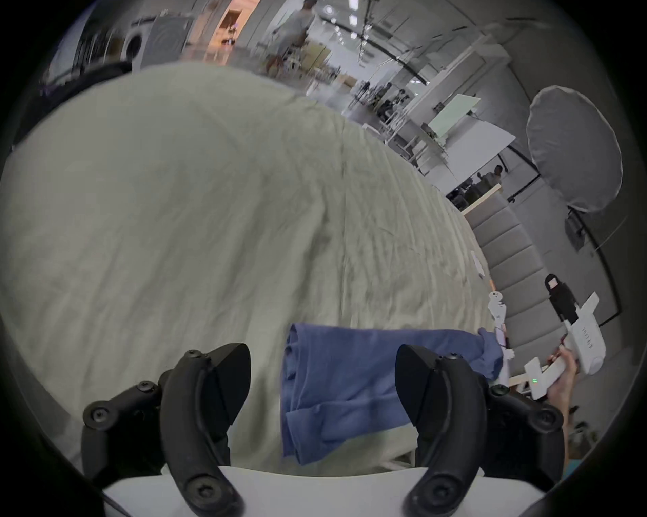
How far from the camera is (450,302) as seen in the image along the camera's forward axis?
1.283ft

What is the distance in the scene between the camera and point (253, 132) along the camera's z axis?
11.75 inches

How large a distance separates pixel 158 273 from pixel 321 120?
0.642 m

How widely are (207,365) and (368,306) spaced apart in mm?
206

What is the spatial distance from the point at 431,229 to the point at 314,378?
556mm

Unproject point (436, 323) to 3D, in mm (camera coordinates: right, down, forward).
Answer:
(216, 124, 314)

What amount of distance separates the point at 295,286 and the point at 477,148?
356.8 centimetres

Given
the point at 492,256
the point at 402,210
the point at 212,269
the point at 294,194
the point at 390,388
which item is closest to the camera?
the point at 212,269

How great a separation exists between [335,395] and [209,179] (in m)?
0.280

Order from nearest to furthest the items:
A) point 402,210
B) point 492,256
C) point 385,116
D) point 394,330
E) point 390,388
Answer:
point 390,388
point 394,330
point 402,210
point 492,256
point 385,116

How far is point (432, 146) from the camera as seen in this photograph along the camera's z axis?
2694 mm

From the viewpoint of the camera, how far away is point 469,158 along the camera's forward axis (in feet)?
7.206

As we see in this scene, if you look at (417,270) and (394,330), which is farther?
(417,270)

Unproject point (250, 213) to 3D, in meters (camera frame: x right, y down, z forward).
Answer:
(-0.084, -0.052, 0.210)

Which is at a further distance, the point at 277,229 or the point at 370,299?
the point at 370,299

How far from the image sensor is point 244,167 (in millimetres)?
242

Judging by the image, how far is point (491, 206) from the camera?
94.4cm

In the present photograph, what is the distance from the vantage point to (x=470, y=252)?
75.3 centimetres

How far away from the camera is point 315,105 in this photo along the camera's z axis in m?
0.641

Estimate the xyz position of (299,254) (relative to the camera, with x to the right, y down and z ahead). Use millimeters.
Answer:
(-28, -4, 219)

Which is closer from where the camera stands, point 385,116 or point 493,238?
point 493,238

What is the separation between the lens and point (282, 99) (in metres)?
0.497

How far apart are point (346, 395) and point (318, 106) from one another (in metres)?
0.907
